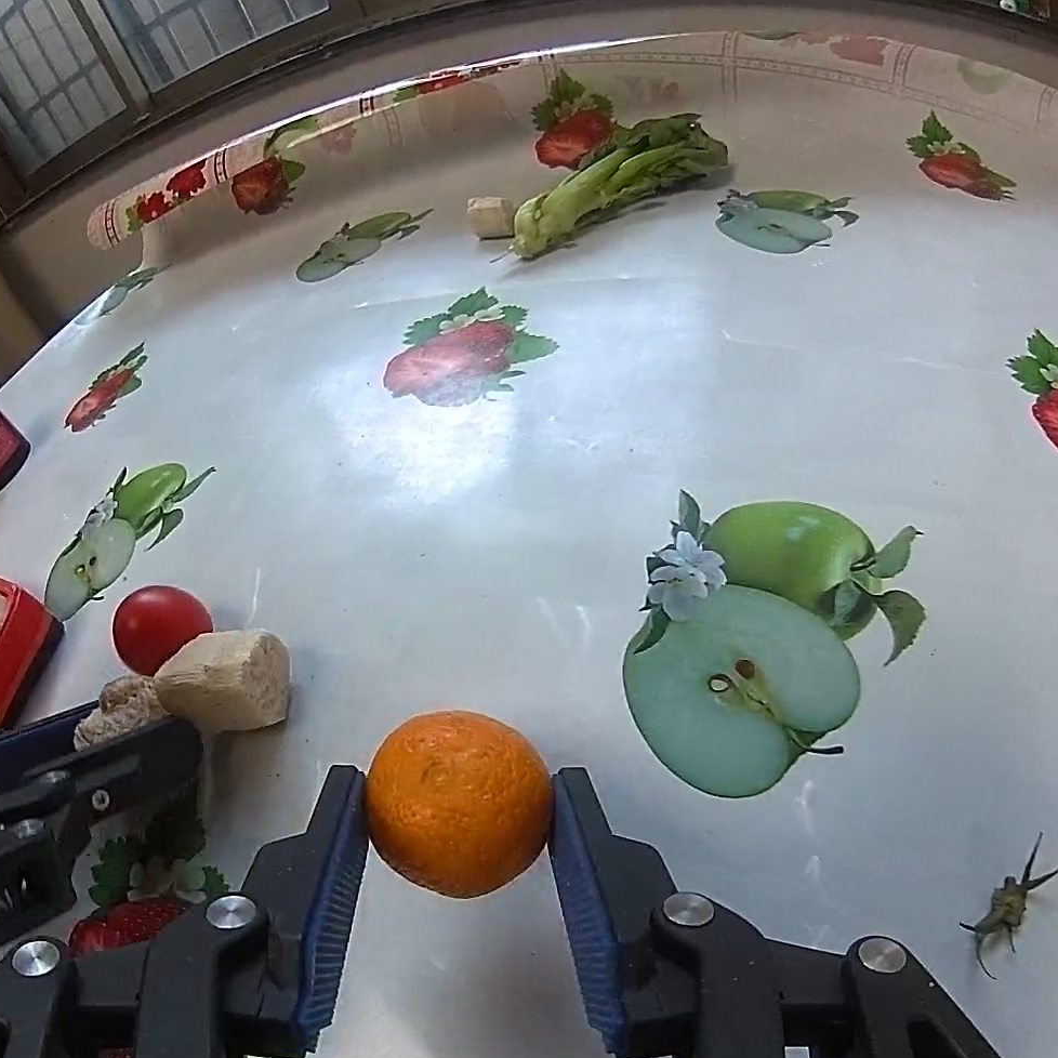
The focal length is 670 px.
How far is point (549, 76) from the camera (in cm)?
34.7
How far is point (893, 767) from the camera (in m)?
0.13
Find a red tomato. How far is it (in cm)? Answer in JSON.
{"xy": [156, 623], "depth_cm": 19.8}
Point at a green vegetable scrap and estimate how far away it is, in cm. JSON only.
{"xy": [655, 155], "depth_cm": 29.5}
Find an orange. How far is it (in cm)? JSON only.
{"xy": [457, 789], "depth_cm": 11.1}
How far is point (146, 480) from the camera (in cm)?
29.5
